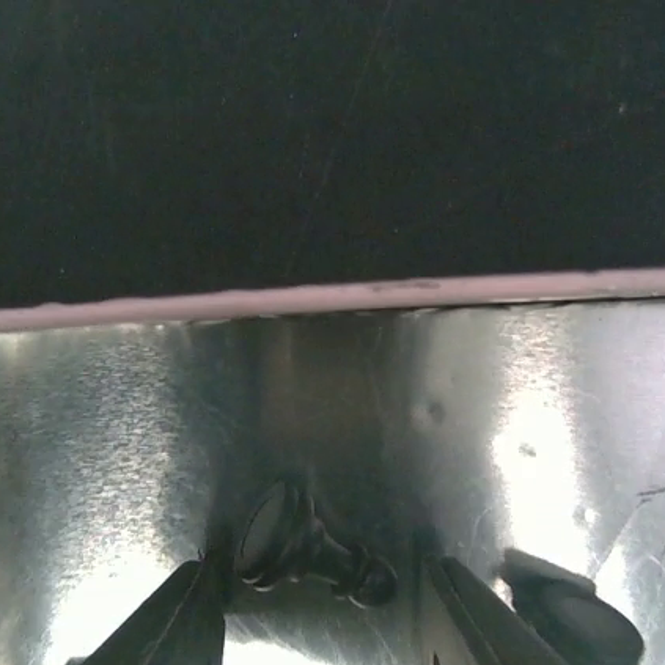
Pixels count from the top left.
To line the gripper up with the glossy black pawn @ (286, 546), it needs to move 0.6 centimeters left.
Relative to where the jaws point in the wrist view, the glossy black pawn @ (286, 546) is 0.3 centimeters up.
